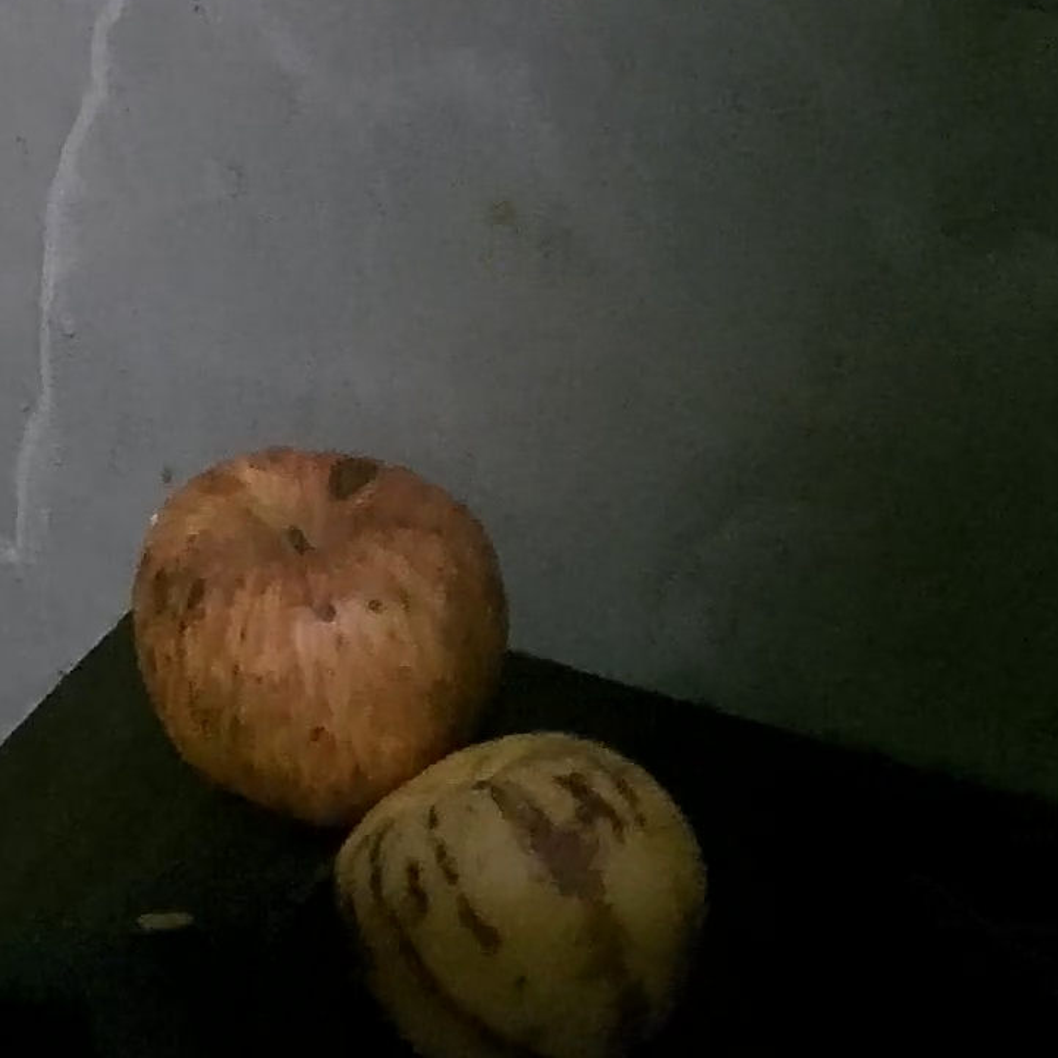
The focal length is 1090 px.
If the picture were flipped upside down, would the mottled red apple be below the striped pepino melon?
A. yes
B. no
A. yes

Does a push to the right in the image carry the mottled red apple toward or away from the striped pepino melon?
A. away from
B. toward
B. toward

If I tell a helper to swap the mottled red apple with the striped pepino melon, in which direction would they carry the mottled red apple across the image, left or right?
A. left
B. right
B. right

